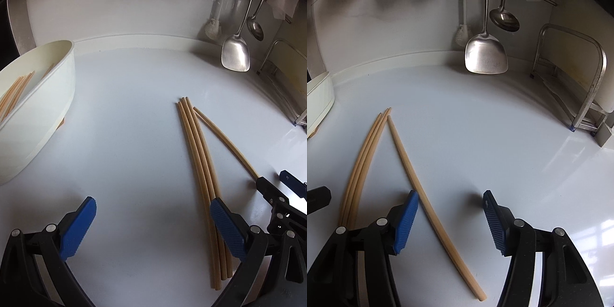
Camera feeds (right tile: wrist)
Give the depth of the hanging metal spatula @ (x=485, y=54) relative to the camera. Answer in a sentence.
The hanging metal spatula @ (x=485, y=54) appears at a camera distance of 24.9 cm.
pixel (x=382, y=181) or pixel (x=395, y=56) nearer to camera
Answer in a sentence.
Measured from the camera, the closer of pixel (x=382, y=181) and pixel (x=395, y=56) is pixel (x=382, y=181).
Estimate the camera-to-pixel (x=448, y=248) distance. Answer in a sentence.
From the viewpoint of this photo, pixel (x=448, y=248) is 9.6 cm away.
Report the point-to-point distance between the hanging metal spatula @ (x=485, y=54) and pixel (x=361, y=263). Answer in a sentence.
The vector from the hanging metal spatula @ (x=485, y=54) to pixel (x=361, y=263) has a length of 37.5 cm.
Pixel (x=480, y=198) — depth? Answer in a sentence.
Along the camera's viewing axis, pixel (x=480, y=198) is 12.5 cm out.
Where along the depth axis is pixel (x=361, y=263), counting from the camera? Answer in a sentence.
Measured from the camera, pixel (x=361, y=263) is 7.6 cm away.
